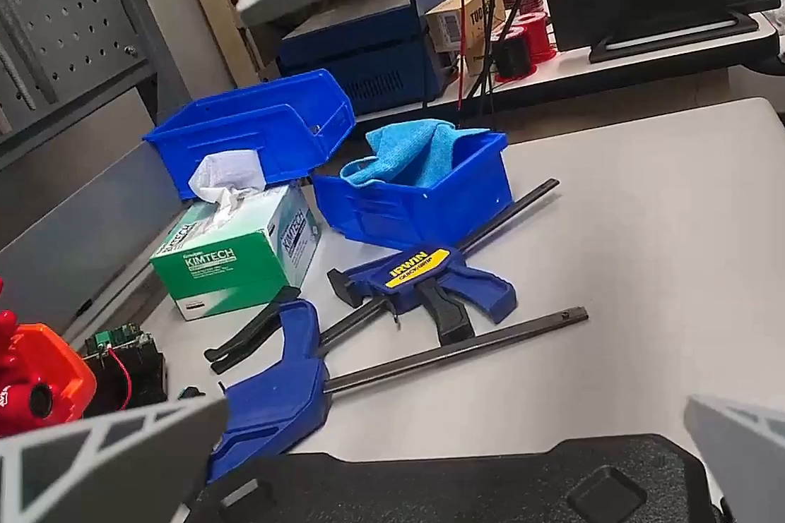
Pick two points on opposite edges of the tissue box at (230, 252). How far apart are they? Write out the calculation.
Real size ≈ 16.0 cm
Edges: (154, 268), (319, 234)
Size in the image = √((319 − 154)² + (268 − 234)²) = 168 px
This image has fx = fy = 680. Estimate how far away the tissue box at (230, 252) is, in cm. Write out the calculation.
Depth = focal length × real size / size in the image = 680 × 16.0 / 168 = 64.8 cm
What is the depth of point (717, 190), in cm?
58.8
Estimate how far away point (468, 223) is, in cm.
61.9
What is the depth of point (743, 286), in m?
0.47
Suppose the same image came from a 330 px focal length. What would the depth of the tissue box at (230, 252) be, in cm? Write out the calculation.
Depth = focal length × real size / size in the image = 330 × 16.0 / 168 = 31.4 cm
